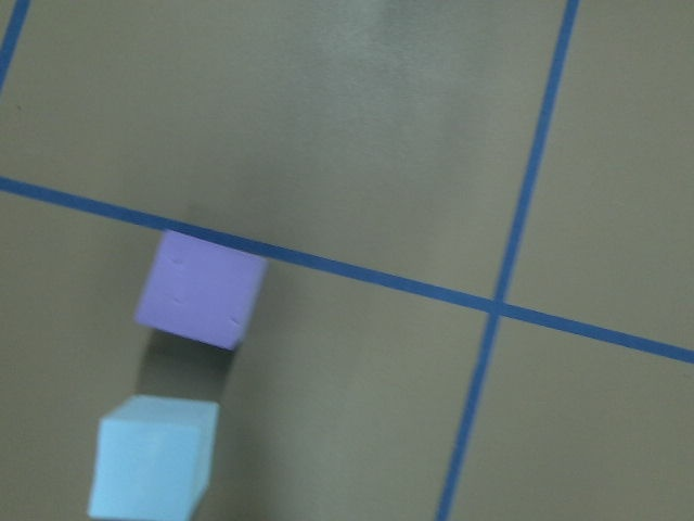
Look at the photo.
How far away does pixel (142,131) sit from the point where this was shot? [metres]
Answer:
about 0.375 m
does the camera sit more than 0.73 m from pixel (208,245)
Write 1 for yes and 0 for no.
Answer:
0
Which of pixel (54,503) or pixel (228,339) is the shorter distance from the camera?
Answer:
pixel (228,339)
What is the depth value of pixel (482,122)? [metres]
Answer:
about 0.394 m
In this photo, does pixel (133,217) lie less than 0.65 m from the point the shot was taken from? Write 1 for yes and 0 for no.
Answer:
1
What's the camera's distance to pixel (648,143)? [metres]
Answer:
about 0.404 m
